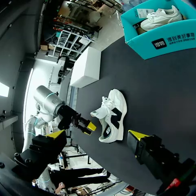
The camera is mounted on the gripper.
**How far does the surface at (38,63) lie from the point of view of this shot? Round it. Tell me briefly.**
The depth at the surface at (38,63) is 12 feet.

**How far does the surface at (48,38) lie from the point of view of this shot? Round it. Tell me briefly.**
The depth at the surface at (48,38) is 8 feet.

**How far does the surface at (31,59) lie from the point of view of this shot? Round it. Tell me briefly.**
The depth at the surface at (31,59) is 11 feet.

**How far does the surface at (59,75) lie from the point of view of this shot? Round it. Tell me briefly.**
The depth at the surface at (59,75) is 11 feet.

